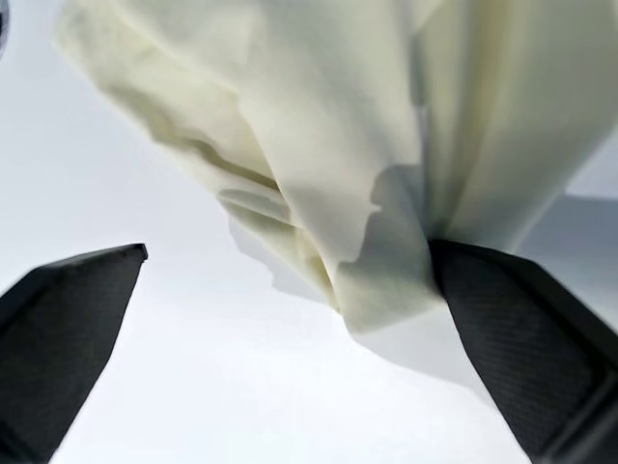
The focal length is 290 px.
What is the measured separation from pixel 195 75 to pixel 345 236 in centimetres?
7.7

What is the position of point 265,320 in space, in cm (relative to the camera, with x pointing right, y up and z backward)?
(-2.0, -3.5, -13.5)

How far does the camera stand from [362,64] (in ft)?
0.26

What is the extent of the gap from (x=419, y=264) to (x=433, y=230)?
0.01m

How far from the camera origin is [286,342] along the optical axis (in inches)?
5.11

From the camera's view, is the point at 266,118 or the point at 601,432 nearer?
the point at 601,432

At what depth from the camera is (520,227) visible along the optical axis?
81mm

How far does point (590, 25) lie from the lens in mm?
67

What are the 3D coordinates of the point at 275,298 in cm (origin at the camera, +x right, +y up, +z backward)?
(-1.5, -2.4, -13.2)

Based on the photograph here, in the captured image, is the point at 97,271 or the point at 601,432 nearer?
the point at 601,432

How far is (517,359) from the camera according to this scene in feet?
0.20

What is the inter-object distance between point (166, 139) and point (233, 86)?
43 millimetres

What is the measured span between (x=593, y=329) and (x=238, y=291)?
4.84 inches

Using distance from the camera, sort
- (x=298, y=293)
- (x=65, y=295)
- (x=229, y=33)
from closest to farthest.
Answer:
1. (x=65, y=295)
2. (x=229, y=33)
3. (x=298, y=293)

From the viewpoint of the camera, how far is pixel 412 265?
0.271 ft

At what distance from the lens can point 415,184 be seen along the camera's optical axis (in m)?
0.08

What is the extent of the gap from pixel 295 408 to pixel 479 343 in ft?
0.28

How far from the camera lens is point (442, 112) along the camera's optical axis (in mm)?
79

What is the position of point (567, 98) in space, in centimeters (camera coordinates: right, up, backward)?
(6.3, 3.6, -7.1)

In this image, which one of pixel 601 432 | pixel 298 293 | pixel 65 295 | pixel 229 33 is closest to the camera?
pixel 601 432

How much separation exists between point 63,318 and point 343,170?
76mm

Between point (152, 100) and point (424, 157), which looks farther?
point (152, 100)

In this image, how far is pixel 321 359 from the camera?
0.400 feet
